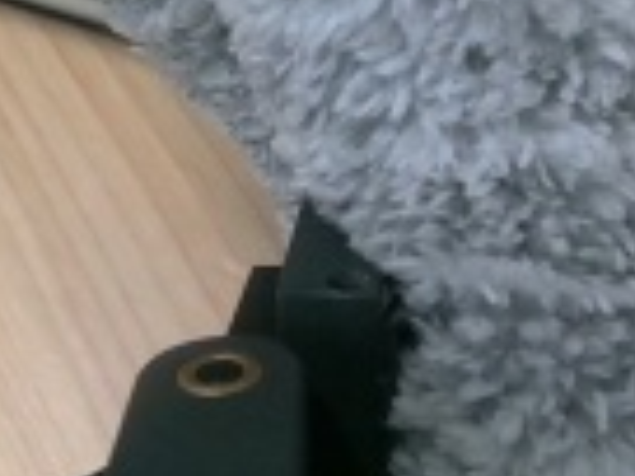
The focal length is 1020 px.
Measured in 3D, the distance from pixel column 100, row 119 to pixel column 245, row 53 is 100mm.
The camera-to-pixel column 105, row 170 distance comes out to 176mm.
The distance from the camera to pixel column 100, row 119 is 179mm.
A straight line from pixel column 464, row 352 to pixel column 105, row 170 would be 111mm long.
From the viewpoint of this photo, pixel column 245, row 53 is 84mm away.
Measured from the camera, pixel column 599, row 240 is 75mm away.
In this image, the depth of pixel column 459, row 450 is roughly 79mm.
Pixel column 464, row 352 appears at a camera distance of 78mm.
